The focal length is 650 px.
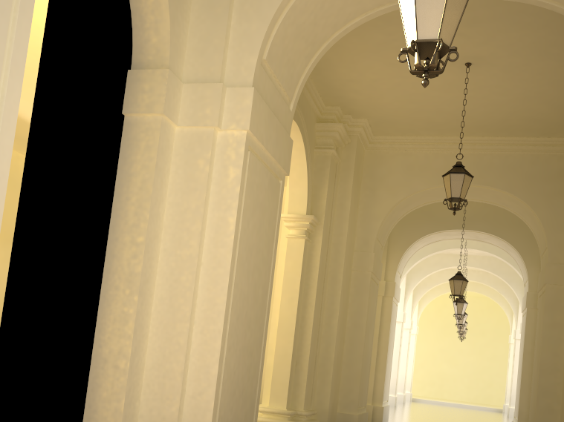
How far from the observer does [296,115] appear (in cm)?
1185

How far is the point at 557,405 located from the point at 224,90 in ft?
32.7

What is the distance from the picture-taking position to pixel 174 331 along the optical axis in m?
6.01

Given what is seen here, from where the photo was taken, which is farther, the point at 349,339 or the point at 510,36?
the point at 349,339

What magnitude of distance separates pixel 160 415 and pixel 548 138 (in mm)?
10919

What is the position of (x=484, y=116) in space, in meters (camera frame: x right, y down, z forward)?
(3.96, -1.81, 13.18)

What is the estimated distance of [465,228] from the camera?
18.5 meters

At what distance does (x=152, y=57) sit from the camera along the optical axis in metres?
6.43

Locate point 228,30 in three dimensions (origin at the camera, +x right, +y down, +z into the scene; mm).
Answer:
(-526, -1745, 6694)

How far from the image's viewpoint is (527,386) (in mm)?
16949

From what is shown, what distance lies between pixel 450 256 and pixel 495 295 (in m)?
7.98

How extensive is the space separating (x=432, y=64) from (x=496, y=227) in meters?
14.8

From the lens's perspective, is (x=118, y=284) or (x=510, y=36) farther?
(x=510, y=36)

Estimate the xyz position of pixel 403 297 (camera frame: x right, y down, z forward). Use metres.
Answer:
(5.14, 3.66, 27.28)

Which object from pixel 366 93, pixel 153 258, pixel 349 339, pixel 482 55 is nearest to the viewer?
pixel 153 258

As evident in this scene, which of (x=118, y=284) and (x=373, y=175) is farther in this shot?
(x=373, y=175)

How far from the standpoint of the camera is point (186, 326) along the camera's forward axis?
19.7ft

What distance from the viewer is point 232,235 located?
6201 mm

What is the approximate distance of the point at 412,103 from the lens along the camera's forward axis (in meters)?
13.0

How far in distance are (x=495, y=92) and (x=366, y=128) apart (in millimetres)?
2981

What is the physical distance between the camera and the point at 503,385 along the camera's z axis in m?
37.4

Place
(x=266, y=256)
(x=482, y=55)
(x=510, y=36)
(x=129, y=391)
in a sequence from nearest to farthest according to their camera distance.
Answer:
1. (x=129, y=391)
2. (x=266, y=256)
3. (x=510, y=36)
4. (x=482, y=55)

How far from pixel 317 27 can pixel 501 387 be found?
34.7m
